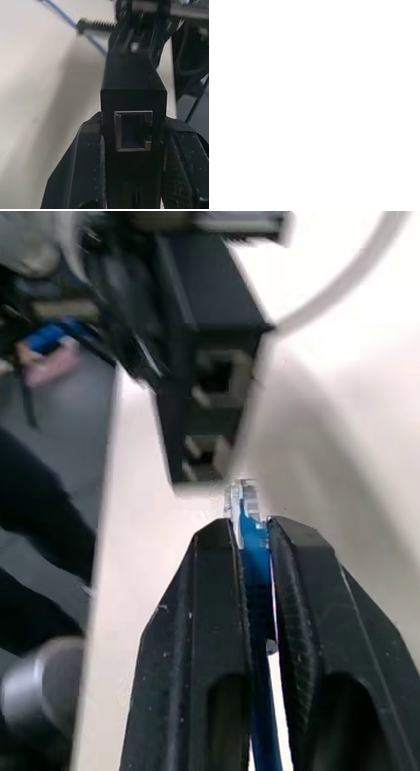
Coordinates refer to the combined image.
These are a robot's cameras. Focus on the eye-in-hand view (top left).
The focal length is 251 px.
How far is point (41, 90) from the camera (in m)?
0.26
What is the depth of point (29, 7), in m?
0.39
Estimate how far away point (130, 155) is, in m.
0.08
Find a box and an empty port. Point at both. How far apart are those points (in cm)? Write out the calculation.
Box: at (133, 101), depth ~ 7.8 cm
Empty port: at (133, 130), depth ~ 7.9 cm
Difference in the image plane ~ 0.9 cm
Depth difference = 7.9 - 7.8 = 0.1 cm
Straight-line distance = sqrt(difference in the image plane**2 + depth difference**2) = sqrt(0.9**2 + 0.1**2) = 0.9 cm
